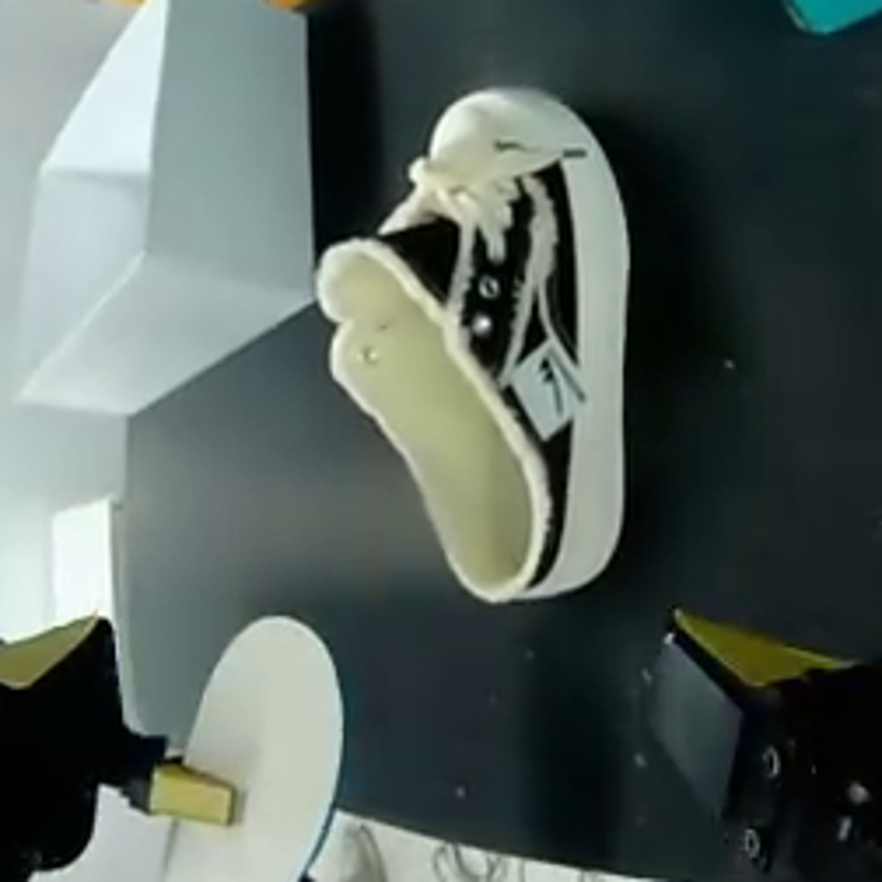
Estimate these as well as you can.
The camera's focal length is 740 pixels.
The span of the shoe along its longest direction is 24.3 cm.
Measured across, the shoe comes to 13.6 cm.
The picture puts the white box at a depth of 49.3 cm.
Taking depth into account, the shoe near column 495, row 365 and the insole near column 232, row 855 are 25.8 cm apart.
